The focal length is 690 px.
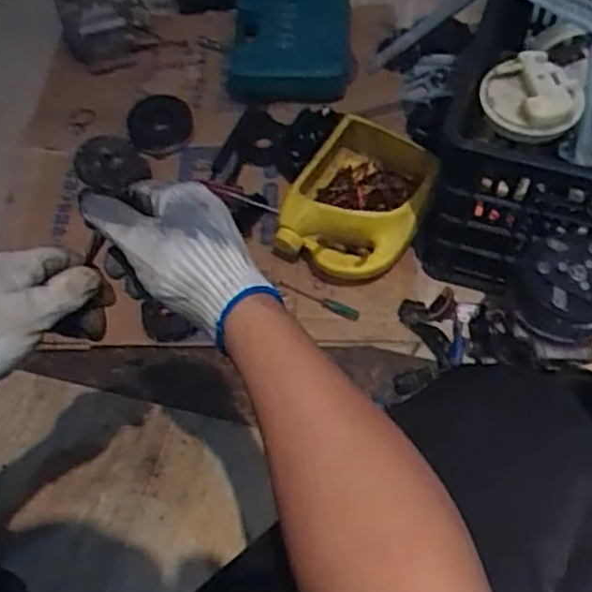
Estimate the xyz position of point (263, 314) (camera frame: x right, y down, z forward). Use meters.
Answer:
(-0.019, 0.011, 0.410)

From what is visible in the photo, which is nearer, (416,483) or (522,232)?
(416,483)

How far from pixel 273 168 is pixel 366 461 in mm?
737

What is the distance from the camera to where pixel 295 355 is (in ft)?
1.30

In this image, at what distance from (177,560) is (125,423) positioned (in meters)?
0.19

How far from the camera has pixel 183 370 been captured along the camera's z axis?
92.0 centimetres

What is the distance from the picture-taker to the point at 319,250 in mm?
916

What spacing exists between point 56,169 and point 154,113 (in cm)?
17.2

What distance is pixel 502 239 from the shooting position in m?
0.86

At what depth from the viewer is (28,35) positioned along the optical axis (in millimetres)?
1144

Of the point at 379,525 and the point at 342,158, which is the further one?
the point at 342,158

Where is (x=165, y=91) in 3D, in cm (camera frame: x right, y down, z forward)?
(-21.5, -33.7, 113.8)

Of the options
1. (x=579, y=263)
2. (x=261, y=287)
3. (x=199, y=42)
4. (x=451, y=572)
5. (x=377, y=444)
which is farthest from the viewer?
(x=199, y=42)

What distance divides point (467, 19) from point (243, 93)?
1.229 feet

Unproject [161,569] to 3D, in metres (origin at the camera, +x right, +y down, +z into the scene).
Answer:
(-0.159, 0.323, 0.811)

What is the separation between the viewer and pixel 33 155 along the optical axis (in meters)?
1.06

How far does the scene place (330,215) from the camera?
905 mm

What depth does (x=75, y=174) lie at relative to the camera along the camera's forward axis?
3.474ft

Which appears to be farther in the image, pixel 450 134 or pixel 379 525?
pixel 450 134

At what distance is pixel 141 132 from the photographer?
1.08 m

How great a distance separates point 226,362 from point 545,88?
0.52 m

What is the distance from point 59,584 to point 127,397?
23.7 centimetres

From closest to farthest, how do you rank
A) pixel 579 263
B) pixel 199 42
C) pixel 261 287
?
pixel 261 287 < pixel 579 263 < pixel 199 42
